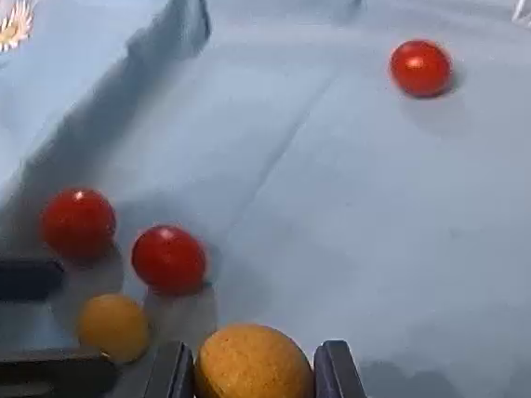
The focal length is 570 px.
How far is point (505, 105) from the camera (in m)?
0.245
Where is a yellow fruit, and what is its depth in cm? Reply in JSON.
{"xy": [254, 379], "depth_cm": 11.0}
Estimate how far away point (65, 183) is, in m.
0.253
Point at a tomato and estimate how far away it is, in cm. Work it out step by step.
Pixel: (165, 254)
Edge pixels: (142, 232), (197, 288)
Size in the image = sqrt((197 - 142)^2 + (288 - 232)^2) = 78 px
Real size ≈ 2.9 cm
Distance = focal length * real size / size in the image = 570 * 2.9 / 78 = 21.2 cm
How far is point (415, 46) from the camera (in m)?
0.253
